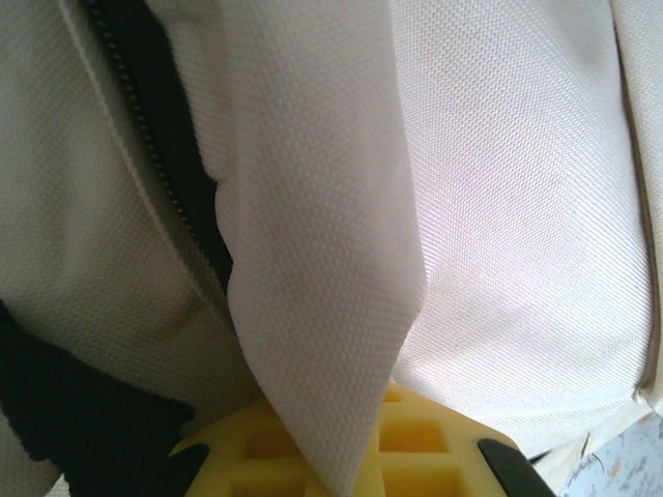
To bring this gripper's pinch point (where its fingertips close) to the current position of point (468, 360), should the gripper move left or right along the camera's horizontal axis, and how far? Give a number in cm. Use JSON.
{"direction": "right", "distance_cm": 3.7}

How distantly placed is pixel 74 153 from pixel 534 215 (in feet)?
0.347

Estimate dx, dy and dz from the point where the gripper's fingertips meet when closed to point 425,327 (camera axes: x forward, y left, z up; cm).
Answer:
(1.4, -2.2, 1.3)

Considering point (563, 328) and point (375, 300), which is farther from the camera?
point (563, 328)

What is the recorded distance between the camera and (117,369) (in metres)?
0.077

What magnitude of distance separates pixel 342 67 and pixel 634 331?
0.437 feet

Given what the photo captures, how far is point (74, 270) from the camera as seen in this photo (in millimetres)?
70

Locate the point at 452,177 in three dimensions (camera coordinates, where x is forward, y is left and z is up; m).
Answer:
(0.097, -0.028, 0.017)

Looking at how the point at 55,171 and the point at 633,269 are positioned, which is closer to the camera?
the point at 55,171

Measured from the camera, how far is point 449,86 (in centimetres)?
8.9

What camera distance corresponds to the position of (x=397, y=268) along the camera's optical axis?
0.063 meters

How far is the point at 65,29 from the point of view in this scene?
0.208ft

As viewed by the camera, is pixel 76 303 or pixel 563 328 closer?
pixel 76 303

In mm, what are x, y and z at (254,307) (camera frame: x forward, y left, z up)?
(61, 12, -9)

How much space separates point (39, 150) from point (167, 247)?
26 millimetres

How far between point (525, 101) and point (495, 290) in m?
0.049

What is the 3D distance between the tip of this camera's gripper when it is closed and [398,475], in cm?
3.7

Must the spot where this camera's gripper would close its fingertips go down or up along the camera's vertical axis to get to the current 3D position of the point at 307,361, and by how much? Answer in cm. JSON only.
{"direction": "up", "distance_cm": 1.8}

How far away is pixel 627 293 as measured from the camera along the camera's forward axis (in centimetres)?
12.5

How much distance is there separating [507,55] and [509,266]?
5.3cm

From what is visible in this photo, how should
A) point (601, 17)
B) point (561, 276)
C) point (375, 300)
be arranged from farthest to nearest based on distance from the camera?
point (561, 276)
point (601, 17)
point (375, 300)

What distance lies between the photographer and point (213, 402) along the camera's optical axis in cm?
8.5

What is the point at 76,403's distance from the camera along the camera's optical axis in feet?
0.240

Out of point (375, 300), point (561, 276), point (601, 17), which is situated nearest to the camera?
point (375, 300)

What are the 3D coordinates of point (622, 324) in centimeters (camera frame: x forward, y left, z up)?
(12.9, -9.3, -2.4)

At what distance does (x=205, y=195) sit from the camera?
0.070 meters
